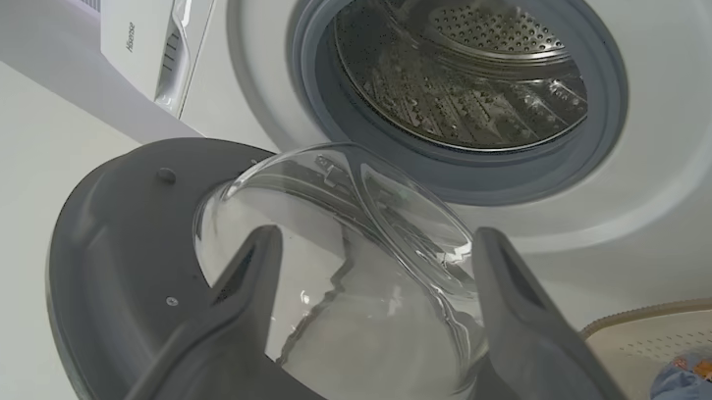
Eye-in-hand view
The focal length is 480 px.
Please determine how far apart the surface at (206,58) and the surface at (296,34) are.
A string stretched from the surface at (206,58) to the surface at (296,34) would measure 0.118m.
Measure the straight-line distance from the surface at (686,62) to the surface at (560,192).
The distance from the surface at (686,62) to the surface at (560,192) is 0.201m.
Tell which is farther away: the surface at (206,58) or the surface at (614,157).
Measured from the camera, the farther of the surface at (206,58) and the surface at (614,157) is the surface at (206,58).
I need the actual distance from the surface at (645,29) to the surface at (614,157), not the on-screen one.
The straight-line distance between the surface at (645,29) and the surface at (614,157) is 0.145m.
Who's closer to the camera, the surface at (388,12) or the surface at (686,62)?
Between the surface at (388,12) and the surface at (686,62), the lens is nearest to the surface at (686,62).
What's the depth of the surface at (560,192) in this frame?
Relative to the camera, the surface at (560,192) sits at a depth of 0.531m.
